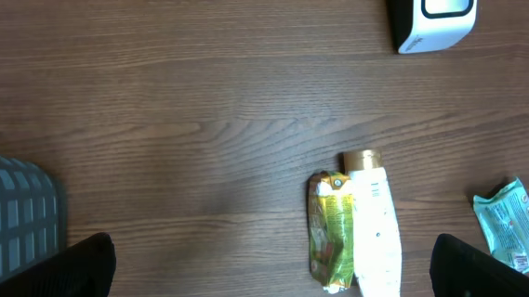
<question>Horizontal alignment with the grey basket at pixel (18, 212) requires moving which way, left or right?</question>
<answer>Left, as far as I can tell.</answer>
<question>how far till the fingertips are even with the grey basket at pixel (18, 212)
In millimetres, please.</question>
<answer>It's 152 mm.</answer>
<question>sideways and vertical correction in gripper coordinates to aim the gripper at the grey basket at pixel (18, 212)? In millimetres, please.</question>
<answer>Move 235 mm to the left and 109 mm down.</answer>
